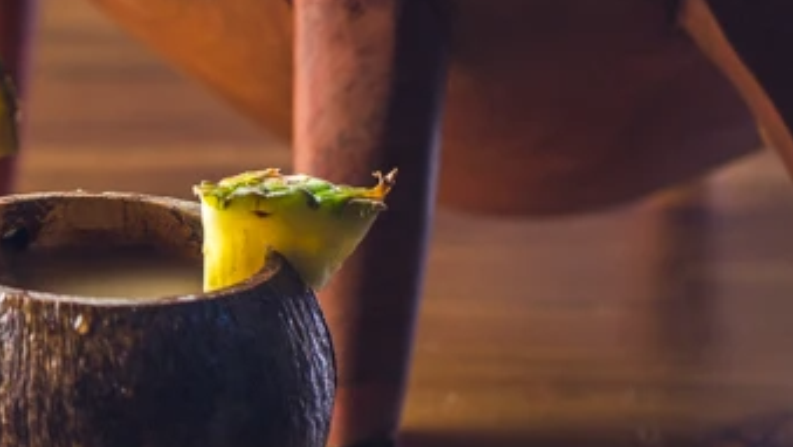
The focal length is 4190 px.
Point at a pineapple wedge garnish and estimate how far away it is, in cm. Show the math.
Pixel: (284, 223)
Edges: (207, 235), (382, 209)
Apparent span = sqrt((382 - 207)^2 + (235 - 209)^2) = 177 px
Real span: about 4.3 cm
Distance from the camera = focal length * real span / apparent span = 4190 * 4.3 / 177 = 101.8 cm
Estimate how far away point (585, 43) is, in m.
1.165
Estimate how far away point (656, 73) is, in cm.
118.4
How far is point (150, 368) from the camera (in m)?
0.996
